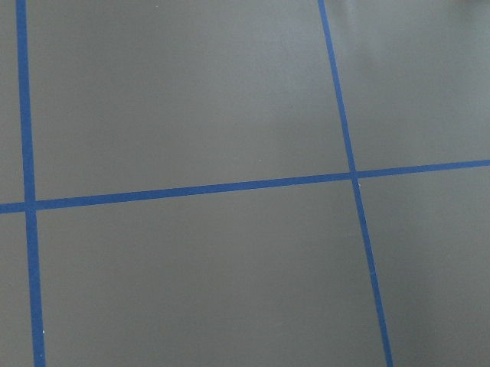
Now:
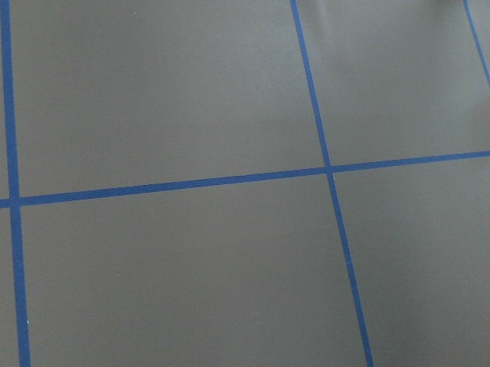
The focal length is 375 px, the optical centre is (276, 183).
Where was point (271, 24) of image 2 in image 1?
[297, 21]
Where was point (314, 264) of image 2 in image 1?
[337, 274]
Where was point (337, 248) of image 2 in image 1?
[361, 258]
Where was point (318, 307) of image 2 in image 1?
[341, 319]
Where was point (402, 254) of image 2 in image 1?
[427, 264]
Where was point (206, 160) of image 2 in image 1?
[228, 163]
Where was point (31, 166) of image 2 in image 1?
[47, 168]
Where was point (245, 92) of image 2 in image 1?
[269, 92]
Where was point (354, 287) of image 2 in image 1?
[378, 298]
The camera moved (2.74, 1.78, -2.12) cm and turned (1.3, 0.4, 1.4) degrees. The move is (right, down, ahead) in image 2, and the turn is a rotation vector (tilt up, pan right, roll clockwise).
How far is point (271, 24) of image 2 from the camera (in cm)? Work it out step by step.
In image 1: (297, 21)
Lens distortion: small
Corrected for the turn = (297, 21) rotated by (-1.3, -0.4, -1.4) degrees = (290, 31)
Disparity in x = 290 - 271 = 19 px
Pixels from centre = 290 - 276 = 14 px
Depth = (focal length * move right - pixels from centre * move ahead) / disparity = (375 * 2.74 - 14 * (-2.12)) / 19 = (1027.5 - (-29.68)) / 19 = 1057.18 / 19 = 55.6 cm
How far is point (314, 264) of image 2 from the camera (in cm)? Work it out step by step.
In image 1: (337, 274)
Lens distortion: small
Corrected for the turn = (337, 274) rotated by (-1.3, -0.4, -1.4) degrees = (337, 281)
Disparity in x = 337 - 314 = 23 px
Pixels from centre = 337 - 276 = 61 px
Depth = (focal length * move right - pixels from centre * move ahead) / disparity = (375 * 2.74 - 61 * (-2.12)) / 23 = (1027.5 - (-129.32)) / 23 = 1156.82 / 23 = 50.3 cm
